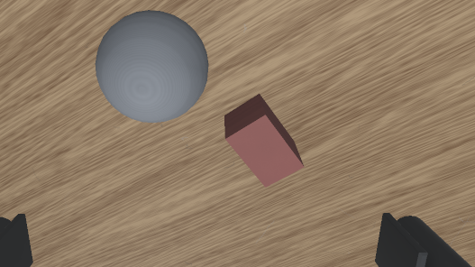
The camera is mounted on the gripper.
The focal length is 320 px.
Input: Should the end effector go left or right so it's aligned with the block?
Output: right
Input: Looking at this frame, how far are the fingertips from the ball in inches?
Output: 3.0
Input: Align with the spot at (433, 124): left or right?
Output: right
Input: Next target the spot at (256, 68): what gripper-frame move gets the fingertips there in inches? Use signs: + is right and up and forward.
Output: 1.2, 1.1, 4.7
